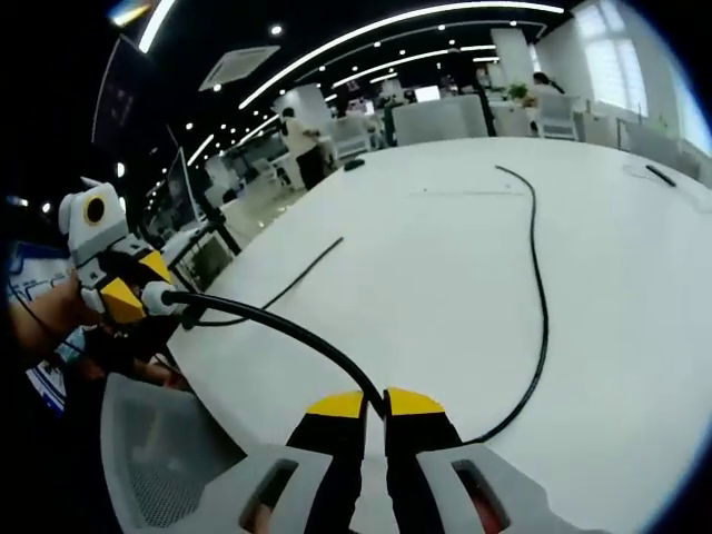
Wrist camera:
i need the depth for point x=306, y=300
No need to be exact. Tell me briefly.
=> 36 cm, roughly.
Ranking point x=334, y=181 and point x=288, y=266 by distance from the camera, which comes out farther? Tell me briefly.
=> My answer is point x=334, y=181.
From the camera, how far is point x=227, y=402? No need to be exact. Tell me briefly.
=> Looks like 25 cm.
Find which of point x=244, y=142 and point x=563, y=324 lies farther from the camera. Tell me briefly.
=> Looks like point x=244, y=142.
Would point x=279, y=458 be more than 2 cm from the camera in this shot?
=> yes
